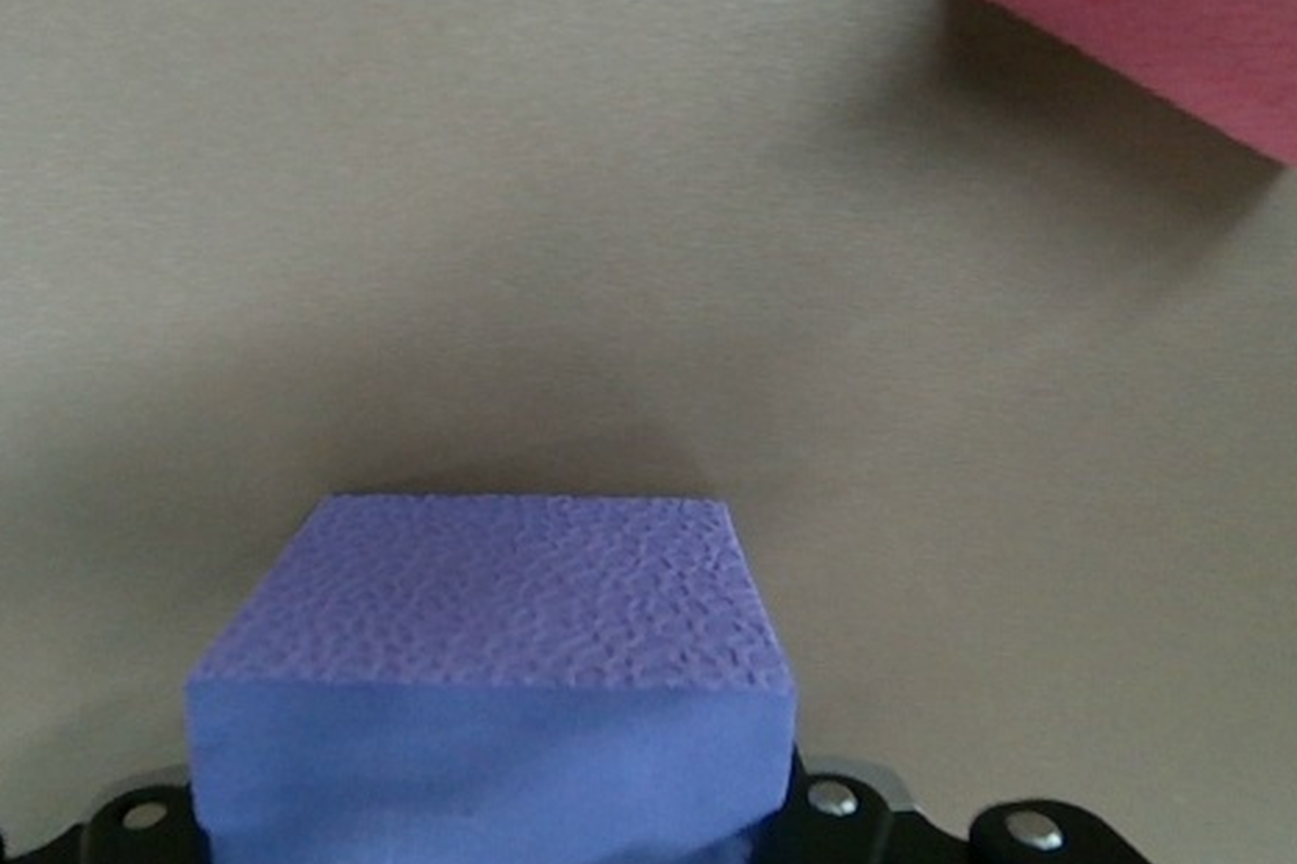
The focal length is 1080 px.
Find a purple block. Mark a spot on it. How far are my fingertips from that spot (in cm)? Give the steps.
Where the fingertips would meet: pixel (516, 698), depth ≈ 16.4 cm
Purple block: pixel (498, 720), depth ≈ 10.3 cm
Ahead = object depth - fingertip depth = 10.3 - 16.4 = -6.1 cm
Right of the fingertips ≈ 0.2 cm
Down from the fingertips ≈ -2.0 cm
Total distance = sqrt(ahead^2 + right^2 + down^2) = sqrt((-6.1)^2 + 0.2^2 + (-2.0)^2) = 6.4 cm
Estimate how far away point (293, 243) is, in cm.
15.7
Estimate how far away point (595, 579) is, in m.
0.128
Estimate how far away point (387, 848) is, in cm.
10.4
